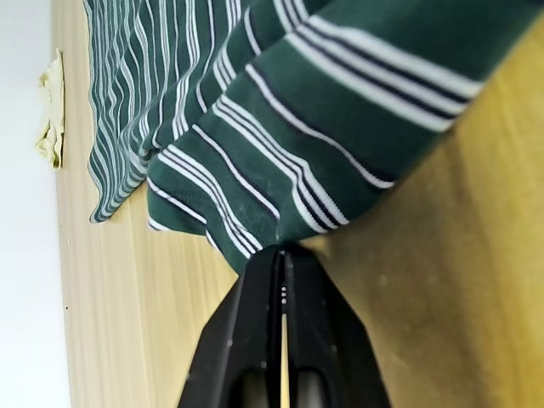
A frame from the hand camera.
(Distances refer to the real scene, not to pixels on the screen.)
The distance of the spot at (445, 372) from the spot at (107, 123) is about 334 mm.
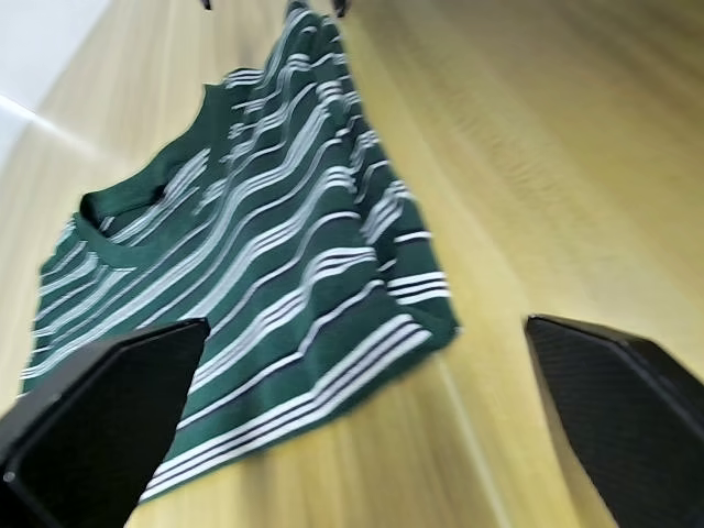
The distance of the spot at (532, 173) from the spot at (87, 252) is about 317 mm.
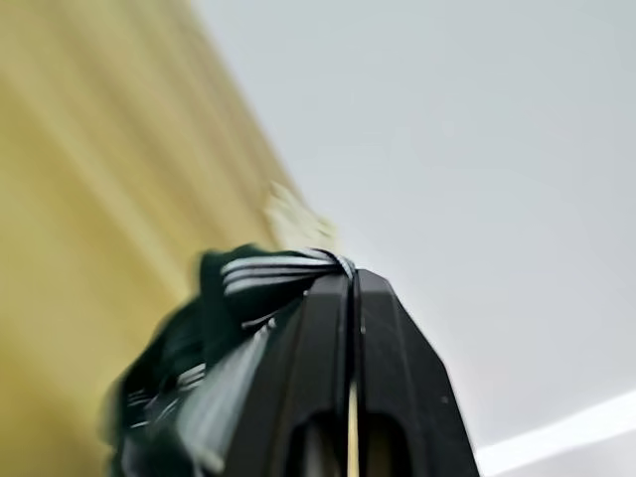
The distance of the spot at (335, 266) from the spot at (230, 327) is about 43 mm.
